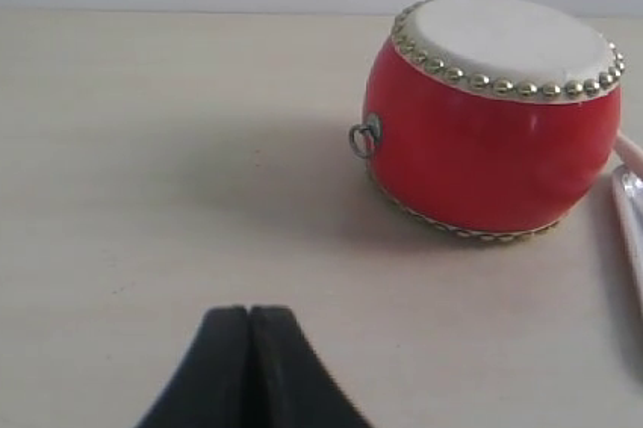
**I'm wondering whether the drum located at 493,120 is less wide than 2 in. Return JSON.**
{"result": false}

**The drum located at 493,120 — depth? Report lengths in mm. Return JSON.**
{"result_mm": 375}

